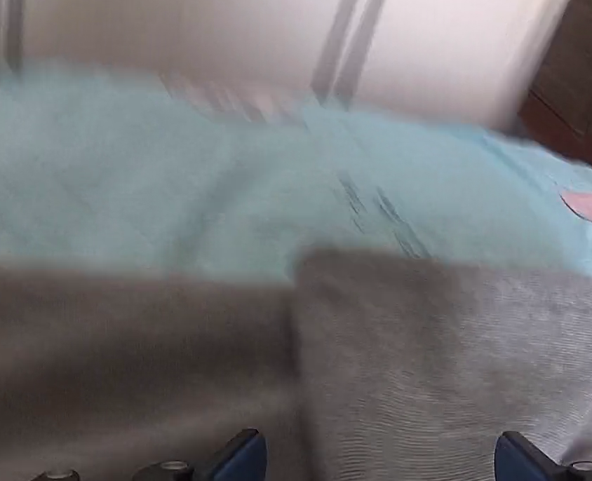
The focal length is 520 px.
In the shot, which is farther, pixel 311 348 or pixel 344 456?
pixel 311 348

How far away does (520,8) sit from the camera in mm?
1230

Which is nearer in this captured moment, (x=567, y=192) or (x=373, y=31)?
(x=567, y=192)

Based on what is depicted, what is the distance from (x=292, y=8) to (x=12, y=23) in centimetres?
72.9

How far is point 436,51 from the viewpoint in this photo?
4.315 feet

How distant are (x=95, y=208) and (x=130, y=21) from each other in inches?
44.67

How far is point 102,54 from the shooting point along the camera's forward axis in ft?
4.10

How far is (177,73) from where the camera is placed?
1.31m

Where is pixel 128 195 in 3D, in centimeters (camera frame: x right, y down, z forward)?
(-9.3, -2.7, 28.3)

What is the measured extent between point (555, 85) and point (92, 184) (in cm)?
294.9

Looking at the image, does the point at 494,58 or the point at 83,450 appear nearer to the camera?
the point at 83,450

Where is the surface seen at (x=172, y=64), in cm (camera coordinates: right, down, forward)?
(-32.5, -46.0, 129.1)

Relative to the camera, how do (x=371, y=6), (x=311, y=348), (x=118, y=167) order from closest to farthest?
(x=311, y=348) → (x=118, y=167) → (x=371, y=6)

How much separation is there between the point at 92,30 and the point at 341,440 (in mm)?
1324

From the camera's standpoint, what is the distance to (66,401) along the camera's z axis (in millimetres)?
172

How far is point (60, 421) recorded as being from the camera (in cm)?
16.7

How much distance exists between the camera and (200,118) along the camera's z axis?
0.38m

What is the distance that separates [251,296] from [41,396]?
10.1 centimetres

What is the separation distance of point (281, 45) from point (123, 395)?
4.078ft

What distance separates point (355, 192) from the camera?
0.33 metres

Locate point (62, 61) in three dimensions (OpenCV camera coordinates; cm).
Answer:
(-62.2, -48.9, 124.6)

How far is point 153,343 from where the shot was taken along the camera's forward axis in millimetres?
200

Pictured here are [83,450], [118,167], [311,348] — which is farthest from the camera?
[118,167]
